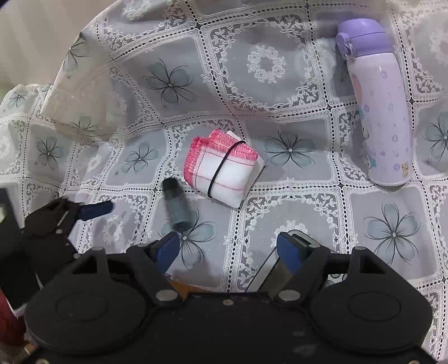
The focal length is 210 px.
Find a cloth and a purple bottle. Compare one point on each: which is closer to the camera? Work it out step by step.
Cloth: at (224, 175), depth: about 22.8 cm
Purple bottle: at (378, 106), depth: about 16.5 cm
Comparison: 16.5 < 22.8
Closer: purple bottle
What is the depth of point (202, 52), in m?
0.20
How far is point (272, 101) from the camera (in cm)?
22.5
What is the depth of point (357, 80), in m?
0.17
